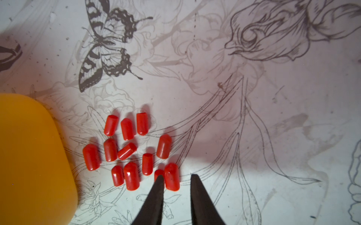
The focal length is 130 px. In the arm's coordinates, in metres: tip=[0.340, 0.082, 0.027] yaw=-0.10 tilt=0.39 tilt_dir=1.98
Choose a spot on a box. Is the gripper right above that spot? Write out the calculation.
Box: pixel (29, 156)
Where the gripper would land: (182, 167)
Gap right in the picture ≈ -0.124 m
Gap up in the picture ≈ 0.012 m
Picture right, in the arm's axes = (cos(yaw), sin(yaw)) = (cos(-0.10), sin(-0.10)) = (0.995, -0.100)
Picture up, in the arm's axes = (-sin(yaw), cos(yaw)) = (0.100, 0.995)
Move = gap right × picture right + gap up × picture up = -0.124 × (0.995, -0.100) + 0.012 × (0.100, 0.995) = (-0.122, 0.024) m
New position = tip + move = (0.340, 0.082) + (-0.122, 0.024) = (0.218, 0.106) m
Length of the move = √((-0.122)² + 0.024²) = 0.124 m
Lined up (within 0.02 m)? 0.124 ≥ 0.02, so no
